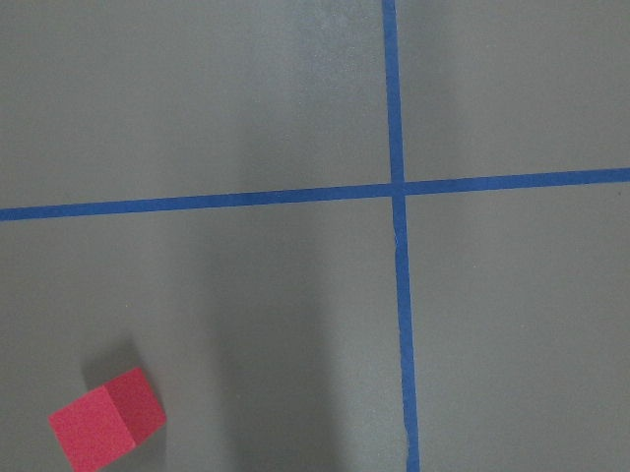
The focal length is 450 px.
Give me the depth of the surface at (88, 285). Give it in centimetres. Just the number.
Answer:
37.3
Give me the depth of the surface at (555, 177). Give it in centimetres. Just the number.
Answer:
33.9
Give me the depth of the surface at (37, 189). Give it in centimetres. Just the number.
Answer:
37.6
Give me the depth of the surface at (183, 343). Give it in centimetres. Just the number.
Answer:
36.5
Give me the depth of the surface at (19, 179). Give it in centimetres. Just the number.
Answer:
37.8
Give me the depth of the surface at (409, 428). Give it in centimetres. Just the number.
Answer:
34.9
